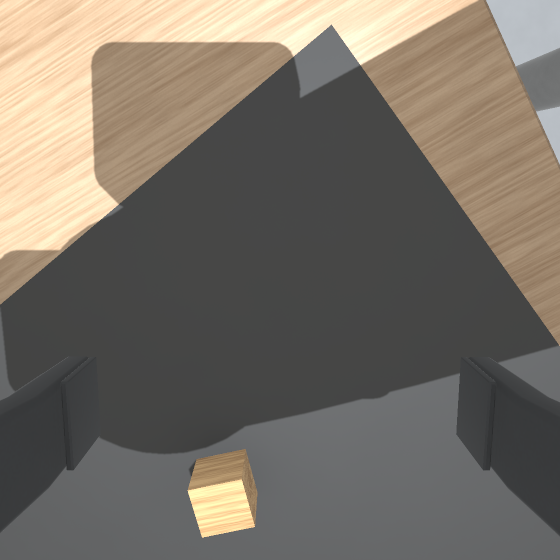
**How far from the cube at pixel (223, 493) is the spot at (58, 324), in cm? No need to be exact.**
~12 cm

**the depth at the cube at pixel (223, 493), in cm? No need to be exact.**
That's 26 cm.

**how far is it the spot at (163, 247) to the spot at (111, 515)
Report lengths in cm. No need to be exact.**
Roughly 16 cm in a straight line.

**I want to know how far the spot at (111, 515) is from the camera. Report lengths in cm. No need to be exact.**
The camera is 29 cm from the spot at (111, 515).

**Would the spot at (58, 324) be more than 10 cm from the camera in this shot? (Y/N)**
Y

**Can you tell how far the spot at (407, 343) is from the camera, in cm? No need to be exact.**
Maybe 27 cm.

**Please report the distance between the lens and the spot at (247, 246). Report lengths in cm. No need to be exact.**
26 cm from the camera.

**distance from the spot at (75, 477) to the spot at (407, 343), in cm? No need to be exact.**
They're about 20 cm apart.

